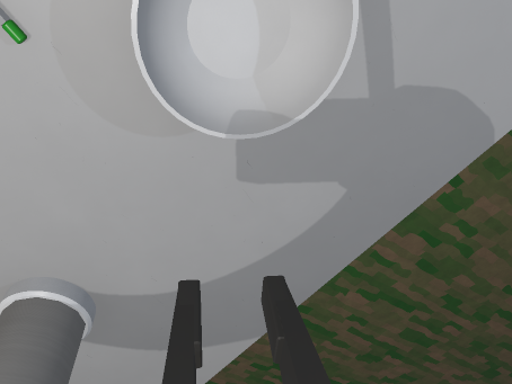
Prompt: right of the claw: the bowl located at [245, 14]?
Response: Yes.

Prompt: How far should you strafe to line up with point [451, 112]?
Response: Right: 18.0 cm.

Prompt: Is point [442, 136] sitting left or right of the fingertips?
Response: Right.

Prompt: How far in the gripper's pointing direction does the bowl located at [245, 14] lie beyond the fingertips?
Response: ~14.6 cm.

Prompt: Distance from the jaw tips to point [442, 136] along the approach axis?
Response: ~14.8 cm.

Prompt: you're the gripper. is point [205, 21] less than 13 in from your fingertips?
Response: Yes.

